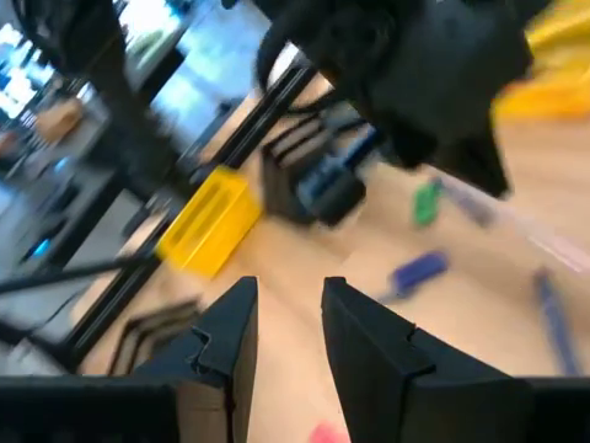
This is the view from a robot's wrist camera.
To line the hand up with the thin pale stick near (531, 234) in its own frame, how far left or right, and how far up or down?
right 21.5 cm; down 6.6 cm
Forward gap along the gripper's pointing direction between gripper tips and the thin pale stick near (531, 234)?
20.7 cm
